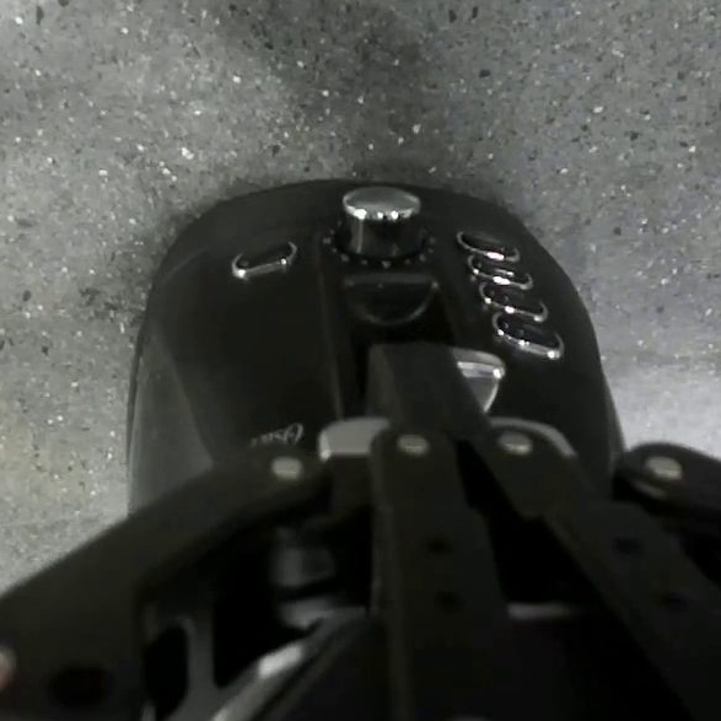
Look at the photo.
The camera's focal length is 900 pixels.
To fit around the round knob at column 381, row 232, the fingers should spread 22 millimeters.
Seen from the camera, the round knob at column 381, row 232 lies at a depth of 261 millimeters.
